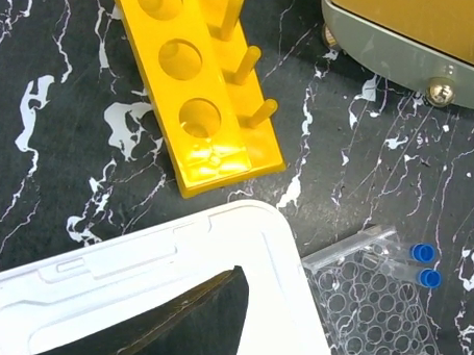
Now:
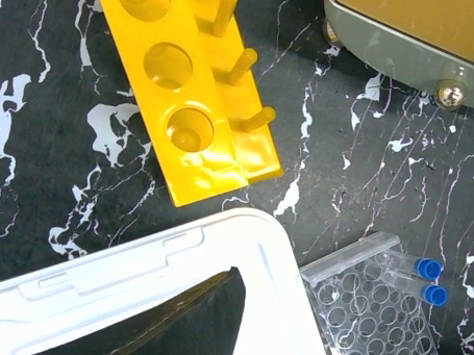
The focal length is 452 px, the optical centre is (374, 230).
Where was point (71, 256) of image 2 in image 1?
[87, 243]
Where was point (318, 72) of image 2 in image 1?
[317, 74]
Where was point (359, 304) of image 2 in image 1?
[359, 292]
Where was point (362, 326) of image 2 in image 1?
[361, 313]
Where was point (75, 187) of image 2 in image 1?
[92, 179]
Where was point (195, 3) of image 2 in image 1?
[205, 9]
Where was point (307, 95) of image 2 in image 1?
[308, 95]
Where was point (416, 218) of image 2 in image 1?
[412, 212]
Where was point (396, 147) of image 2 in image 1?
[392, 144]
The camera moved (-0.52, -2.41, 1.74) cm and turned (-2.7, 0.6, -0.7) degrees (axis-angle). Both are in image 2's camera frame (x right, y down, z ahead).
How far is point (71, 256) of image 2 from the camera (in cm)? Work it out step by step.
In image 1: (87, 243)
Lens distortion: small
Without the rotation = (87, 243) rotated by (2.7, -0.6, 0.7) degrees = (80, 218)
Shift in y = 218 − 256 = -38 px
Pixels from centre = 218 − 230 = -12 px
Depth = (focal length × move down − pixels from centre × move ahead) / shift = (452 × (-2.41) − (-12) × 1.74) / (-38) = (-1089.32 − (-20.88)) / (-38) = -1068.44 / (-38) = 28.1 cm
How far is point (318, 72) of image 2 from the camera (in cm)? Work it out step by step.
In image 1: (317, 74)
Lens distortion: small
Without the rotation = (317, 74) rotated by (2.7, -0.6, 0.7) degrees = (313, 49)
Shift in y = 49 − 72 = -23 px
Pixels from centre = 49 − 230 = -181 px
Depth = (focal length × move down − pixels from centre × move ahead) / shift = (452 × (-2.41) − (-181) × 1.74) / (-23) = (-1089.32 − (-314.94)) / (-23) = -774.38 / (-23) = 33.7 cm
